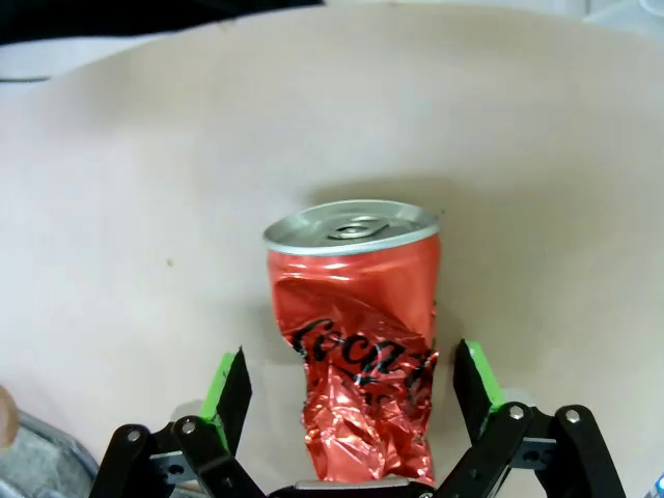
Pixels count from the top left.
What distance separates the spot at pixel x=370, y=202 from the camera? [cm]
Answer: 12.5 cm.
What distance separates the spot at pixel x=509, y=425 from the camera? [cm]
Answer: 8.5 cm.
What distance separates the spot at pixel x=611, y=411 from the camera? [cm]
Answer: 14.3 cm.
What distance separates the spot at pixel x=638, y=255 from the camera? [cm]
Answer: 11.6 cm.
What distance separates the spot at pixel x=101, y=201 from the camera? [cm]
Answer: 15.4 cm.
